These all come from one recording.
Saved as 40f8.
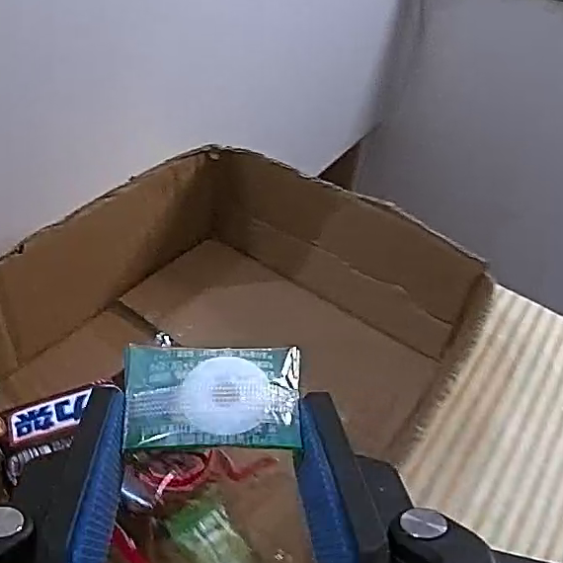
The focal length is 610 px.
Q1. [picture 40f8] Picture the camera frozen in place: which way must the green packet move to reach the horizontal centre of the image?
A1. Right.

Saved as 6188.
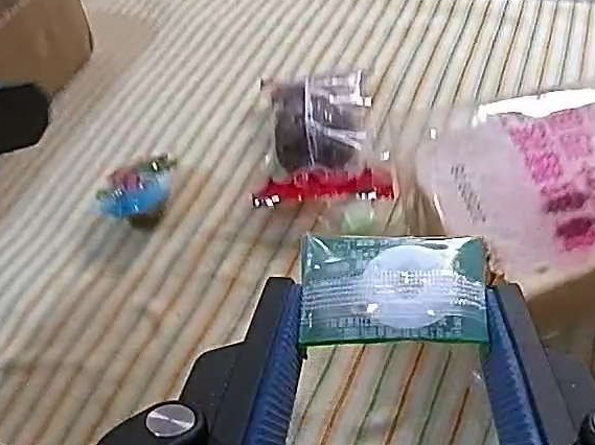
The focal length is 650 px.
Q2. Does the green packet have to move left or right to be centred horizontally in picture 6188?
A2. Left.

